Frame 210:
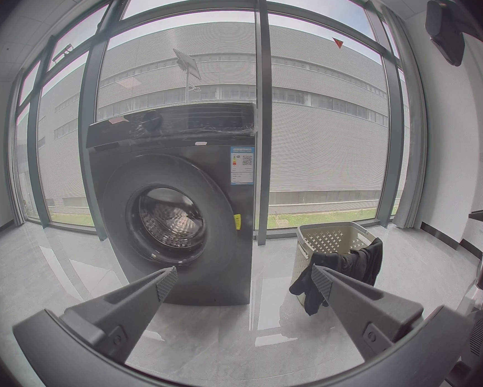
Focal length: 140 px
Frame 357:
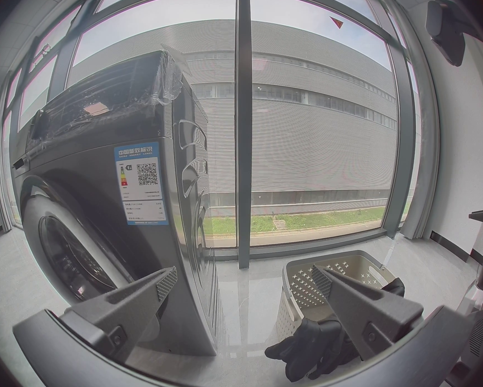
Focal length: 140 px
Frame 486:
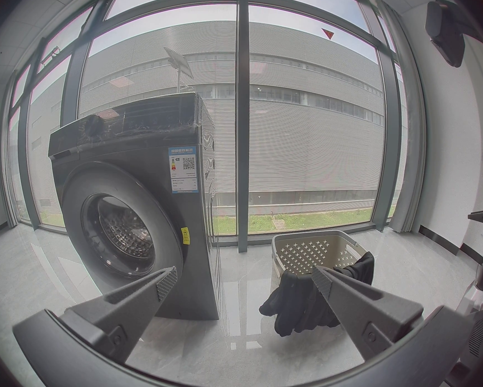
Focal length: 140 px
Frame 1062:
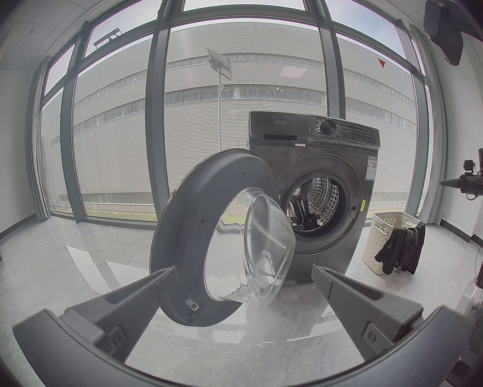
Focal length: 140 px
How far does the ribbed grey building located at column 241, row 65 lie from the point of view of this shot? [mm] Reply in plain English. 930 millimeters, roughly.
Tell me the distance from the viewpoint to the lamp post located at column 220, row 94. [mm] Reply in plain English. 996 millimeters or so.
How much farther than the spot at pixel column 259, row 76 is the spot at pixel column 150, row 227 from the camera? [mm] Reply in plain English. Roughly 316 millimeters.
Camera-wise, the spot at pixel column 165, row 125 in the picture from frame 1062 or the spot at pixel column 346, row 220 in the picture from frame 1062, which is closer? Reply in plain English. Pretty sure it's the spot at pixel column 346, row 220 in the picture from frame 1062.
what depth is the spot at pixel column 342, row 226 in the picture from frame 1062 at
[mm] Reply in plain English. It's about 577 millimeters away.
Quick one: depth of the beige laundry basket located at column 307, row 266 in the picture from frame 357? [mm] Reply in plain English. It's about 452 millimeters away.
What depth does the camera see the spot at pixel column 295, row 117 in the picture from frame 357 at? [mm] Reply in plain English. 770 millimeters.
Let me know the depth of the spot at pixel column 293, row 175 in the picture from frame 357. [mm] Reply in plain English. Looks like 872 millimeters.
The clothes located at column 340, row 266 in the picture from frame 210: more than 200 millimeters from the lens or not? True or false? true
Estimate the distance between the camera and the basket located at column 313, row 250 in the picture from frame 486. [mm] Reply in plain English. That's 629 millimeters.
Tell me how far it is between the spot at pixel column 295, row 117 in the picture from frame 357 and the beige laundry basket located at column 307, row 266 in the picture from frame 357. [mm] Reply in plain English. 786 millimeters or so.
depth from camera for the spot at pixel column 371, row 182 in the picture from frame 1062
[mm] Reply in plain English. It's about 515 millimeters away.
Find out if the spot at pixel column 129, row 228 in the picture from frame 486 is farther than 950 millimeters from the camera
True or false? false
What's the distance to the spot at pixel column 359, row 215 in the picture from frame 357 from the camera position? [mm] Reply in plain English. About 1028 millimeters.
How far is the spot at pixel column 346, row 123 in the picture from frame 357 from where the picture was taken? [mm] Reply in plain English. The camera is 801 millimeters from the spot at pixel column 346, row 123 in the picture from frame 357.
